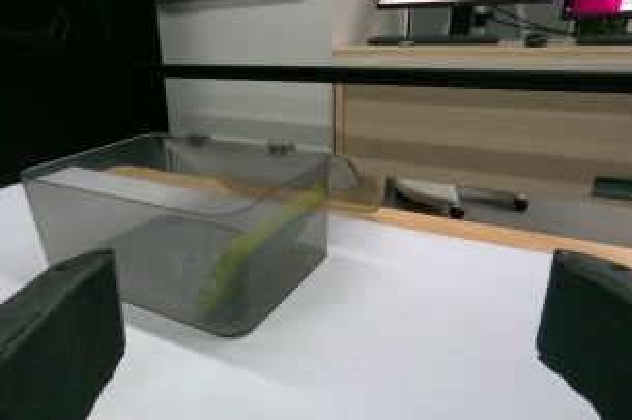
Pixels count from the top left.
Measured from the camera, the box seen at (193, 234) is 296 mm away.
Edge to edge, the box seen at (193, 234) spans 252 mm.
